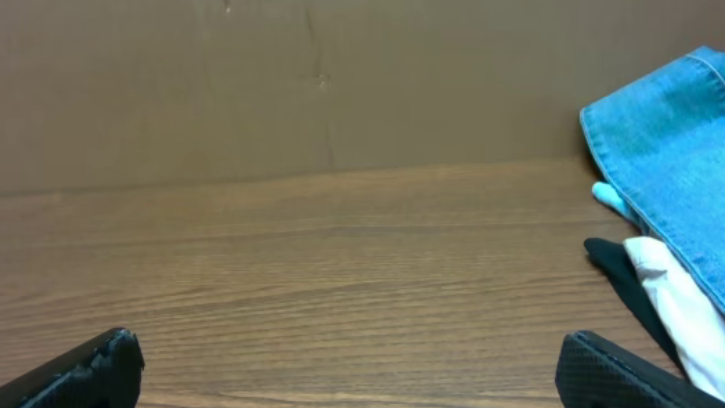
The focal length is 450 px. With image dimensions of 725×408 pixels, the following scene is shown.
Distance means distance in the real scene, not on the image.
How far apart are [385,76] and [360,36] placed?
2.33 inches

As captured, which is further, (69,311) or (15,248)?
(15,248)

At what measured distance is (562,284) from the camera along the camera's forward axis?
38.2 cm

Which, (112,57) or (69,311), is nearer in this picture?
(69,311)

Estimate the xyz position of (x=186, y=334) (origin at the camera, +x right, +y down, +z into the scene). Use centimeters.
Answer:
(-15.0, 11.1, 37.9)

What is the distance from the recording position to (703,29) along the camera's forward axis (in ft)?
1.716

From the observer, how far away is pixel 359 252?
0.459 meters

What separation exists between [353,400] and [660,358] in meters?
0.207

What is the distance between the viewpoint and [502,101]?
1.902 ft

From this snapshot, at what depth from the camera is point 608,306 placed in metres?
0.354

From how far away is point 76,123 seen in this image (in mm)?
642

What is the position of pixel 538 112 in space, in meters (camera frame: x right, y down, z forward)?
(0.228, -0.118, 0.583)

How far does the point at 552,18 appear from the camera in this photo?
0.529 meters

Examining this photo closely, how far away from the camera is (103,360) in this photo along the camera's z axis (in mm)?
81

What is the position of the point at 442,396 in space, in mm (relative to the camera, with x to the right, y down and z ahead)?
(52, 126, 300)

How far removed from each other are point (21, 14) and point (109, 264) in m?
0.373

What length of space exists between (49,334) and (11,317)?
65 millimetres

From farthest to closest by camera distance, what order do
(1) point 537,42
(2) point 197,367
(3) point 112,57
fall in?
1. (3) point 112,57
2. (1) point 537,42
3. (2) point 197,367

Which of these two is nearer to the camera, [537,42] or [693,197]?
[693,197]

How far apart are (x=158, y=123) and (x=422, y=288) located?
0.458 m

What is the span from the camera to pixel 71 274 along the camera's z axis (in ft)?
1.585

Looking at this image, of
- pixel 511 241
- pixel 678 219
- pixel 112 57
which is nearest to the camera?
pixel 678 219

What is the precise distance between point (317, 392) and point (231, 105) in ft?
1.395
